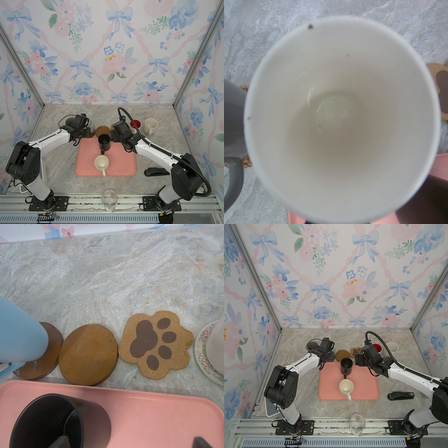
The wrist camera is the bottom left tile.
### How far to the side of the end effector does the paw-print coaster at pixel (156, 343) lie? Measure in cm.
Right: 4.8 centimeters

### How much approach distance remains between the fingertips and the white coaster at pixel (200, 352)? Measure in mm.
158 millimeters

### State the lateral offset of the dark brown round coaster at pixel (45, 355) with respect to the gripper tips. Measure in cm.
Left: 15.1 centimeters

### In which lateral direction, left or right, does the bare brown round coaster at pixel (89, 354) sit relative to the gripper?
Left

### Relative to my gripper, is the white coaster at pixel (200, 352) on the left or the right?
Right

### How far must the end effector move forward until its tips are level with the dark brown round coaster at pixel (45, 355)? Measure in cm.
19.6 centimeters

